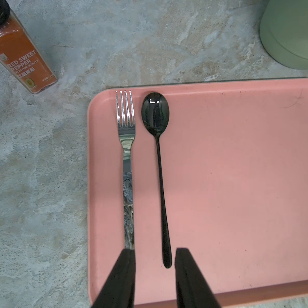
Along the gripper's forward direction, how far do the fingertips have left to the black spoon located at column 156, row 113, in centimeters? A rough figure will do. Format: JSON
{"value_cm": 17}
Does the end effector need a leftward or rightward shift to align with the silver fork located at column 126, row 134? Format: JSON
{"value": "left"}
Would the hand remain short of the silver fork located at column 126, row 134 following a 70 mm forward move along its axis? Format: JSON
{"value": true}
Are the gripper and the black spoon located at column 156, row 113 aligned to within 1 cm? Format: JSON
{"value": false}
